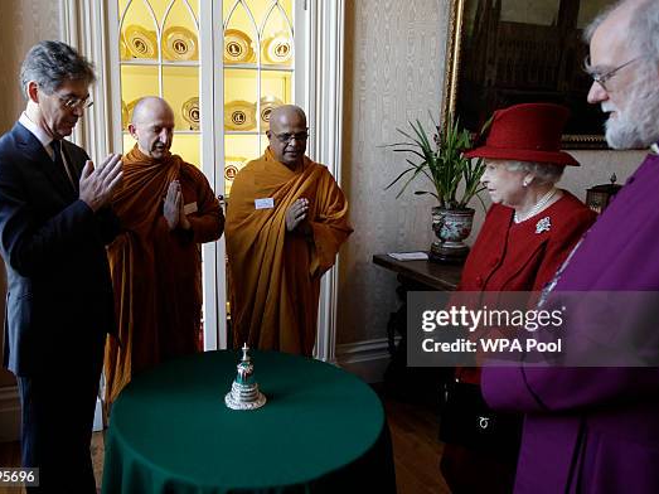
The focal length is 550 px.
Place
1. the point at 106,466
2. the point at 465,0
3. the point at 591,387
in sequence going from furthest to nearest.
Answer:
the point at 465,0 → the point at 106,466 → the point at 591,387

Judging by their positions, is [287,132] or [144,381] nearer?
[144,381]

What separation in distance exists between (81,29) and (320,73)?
122cm

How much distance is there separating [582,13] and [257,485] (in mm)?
3733

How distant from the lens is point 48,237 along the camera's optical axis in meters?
1.61

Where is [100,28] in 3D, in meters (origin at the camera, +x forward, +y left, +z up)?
(2.60, 1.08, 1.03)

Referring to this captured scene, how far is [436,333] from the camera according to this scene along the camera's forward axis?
2.44 metres

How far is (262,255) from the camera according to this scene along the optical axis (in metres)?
2.60

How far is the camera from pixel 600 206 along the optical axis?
3315 mm

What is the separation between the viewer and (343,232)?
2.69 m

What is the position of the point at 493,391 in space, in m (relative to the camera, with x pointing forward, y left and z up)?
(1.10, -0.33, -0.29)

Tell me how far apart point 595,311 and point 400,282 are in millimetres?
2498

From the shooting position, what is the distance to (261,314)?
8.65 ft

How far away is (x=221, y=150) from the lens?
3.03 meters

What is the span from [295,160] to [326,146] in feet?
1.90

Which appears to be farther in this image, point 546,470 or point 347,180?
point 347,180

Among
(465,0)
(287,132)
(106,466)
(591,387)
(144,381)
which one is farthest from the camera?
(465,0)

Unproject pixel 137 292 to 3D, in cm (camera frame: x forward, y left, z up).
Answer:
(230, 80, -19)

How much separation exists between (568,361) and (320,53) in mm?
2479

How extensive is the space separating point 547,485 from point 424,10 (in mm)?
2823

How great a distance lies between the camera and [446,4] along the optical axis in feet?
10.7

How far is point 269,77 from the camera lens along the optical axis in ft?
10.3

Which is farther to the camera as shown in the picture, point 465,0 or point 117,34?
point 465,0
